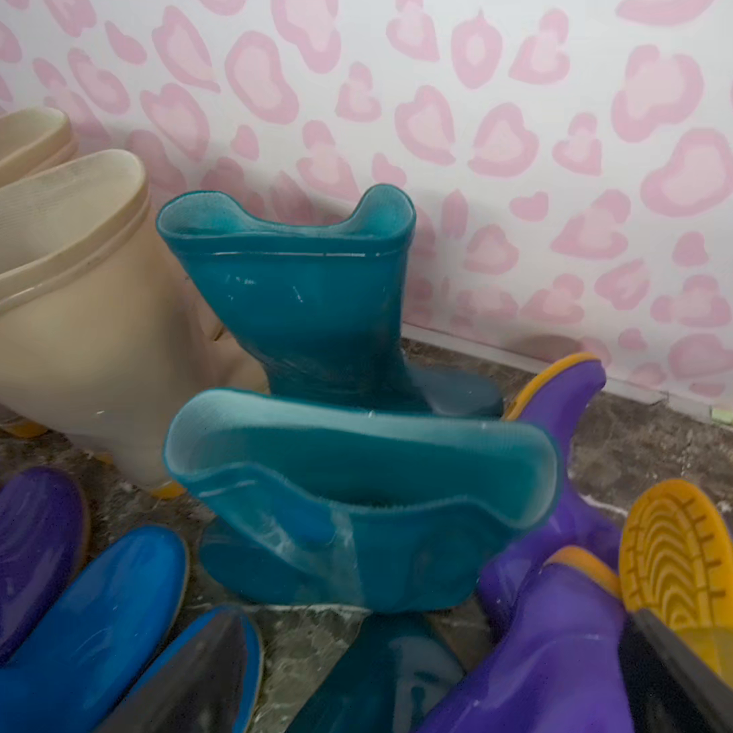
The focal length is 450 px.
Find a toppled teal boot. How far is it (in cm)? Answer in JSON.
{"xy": [365, 547], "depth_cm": 20.4}
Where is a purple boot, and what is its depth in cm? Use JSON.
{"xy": [553, 399], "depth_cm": 44.2}
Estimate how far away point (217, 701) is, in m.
0.083
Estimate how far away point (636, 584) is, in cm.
33.9
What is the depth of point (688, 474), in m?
0.502
